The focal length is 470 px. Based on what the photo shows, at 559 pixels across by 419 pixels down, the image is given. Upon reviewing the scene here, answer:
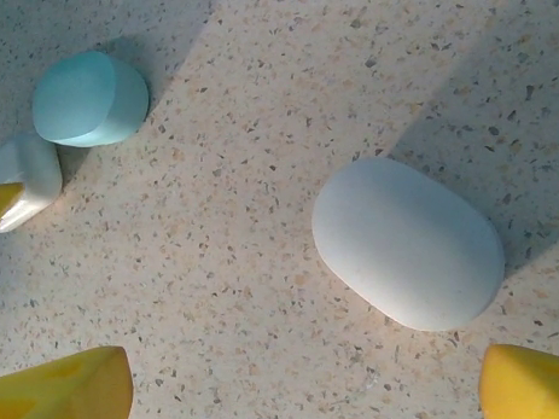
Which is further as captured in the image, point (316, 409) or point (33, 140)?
point (33, 140)

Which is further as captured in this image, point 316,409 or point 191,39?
point 191,39

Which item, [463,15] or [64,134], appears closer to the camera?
[463,15]

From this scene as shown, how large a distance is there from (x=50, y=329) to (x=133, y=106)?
126 mm

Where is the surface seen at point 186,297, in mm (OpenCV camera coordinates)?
(-40, 38, 206)

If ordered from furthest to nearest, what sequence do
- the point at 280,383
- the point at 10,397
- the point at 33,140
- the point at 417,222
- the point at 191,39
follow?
the point at 33,140, the point at 191,39, the point at 280,383, the point at 417,222, the point at 10,397

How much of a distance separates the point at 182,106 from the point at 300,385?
13.0cm

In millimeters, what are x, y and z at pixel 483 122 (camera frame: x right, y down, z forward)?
(66, -28, 150)

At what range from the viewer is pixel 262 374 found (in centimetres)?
18.4

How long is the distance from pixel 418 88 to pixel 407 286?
71 mm

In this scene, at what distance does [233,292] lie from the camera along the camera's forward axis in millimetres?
194

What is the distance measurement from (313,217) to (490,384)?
0.076 m

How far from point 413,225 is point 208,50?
0.425ft

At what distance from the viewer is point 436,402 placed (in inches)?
5.94

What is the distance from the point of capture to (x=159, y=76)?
225 millimetres

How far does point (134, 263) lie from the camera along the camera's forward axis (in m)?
0.223

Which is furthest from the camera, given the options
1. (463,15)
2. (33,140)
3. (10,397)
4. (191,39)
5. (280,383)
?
(33,140)

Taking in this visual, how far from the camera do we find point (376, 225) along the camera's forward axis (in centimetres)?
13.8

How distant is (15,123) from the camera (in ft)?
0.928

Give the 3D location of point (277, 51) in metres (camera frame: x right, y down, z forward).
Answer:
(-0.001, -0.065, 0.192)

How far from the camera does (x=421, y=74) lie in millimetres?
161

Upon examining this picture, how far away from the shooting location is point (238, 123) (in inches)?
7.86
